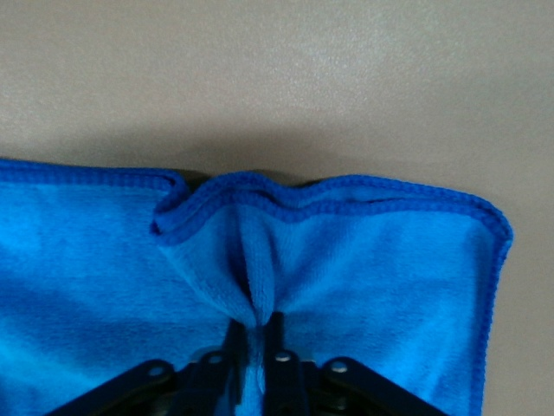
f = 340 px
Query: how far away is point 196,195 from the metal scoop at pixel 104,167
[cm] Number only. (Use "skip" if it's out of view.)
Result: skip
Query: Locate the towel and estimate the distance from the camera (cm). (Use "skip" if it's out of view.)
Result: 364,269, 14.4 cm
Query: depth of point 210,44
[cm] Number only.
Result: 11.9
